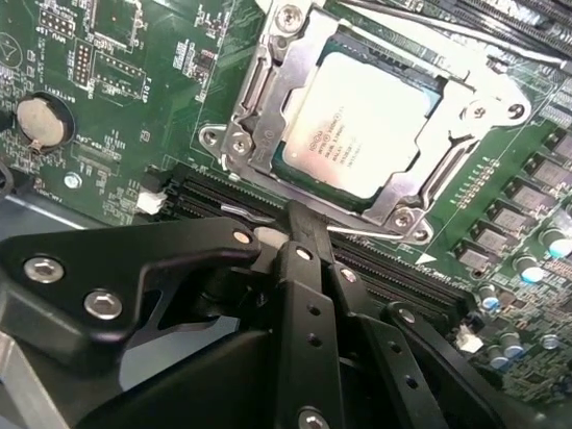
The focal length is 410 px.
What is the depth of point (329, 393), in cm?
7.3
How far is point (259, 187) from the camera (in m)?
0.174
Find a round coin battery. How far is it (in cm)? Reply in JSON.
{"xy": [44, 121], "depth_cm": 16.7}
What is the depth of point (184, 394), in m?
0.069
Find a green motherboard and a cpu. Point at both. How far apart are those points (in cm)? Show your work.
Green motherboard: pixel (137, 115), depth: about 16.5 cm
Cpu: pixel (368, 126), depth: about 14.4 cm
Gap in the image plane: about 8.9 cm
Depth gap = 16.5 - 14.4 = 2.1 cm
Straight-line distance = sqrt(gap in the image plane^2 + depth gap^2) = sqrt(8.9^2 + 2.1^2) = 9.1 cm
